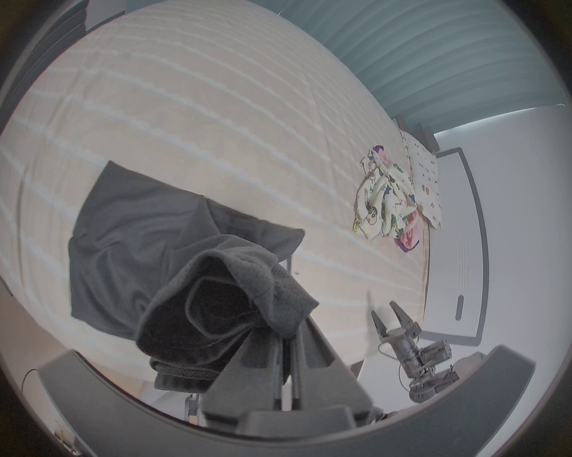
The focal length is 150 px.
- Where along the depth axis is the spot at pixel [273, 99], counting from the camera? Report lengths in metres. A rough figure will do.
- 0.28 metres.
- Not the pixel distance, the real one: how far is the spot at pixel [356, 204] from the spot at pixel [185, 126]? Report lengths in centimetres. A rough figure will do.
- 41 centimetres.
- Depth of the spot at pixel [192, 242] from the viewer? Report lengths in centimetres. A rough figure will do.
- 17 centimetres.
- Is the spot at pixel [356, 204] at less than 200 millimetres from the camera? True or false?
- False.
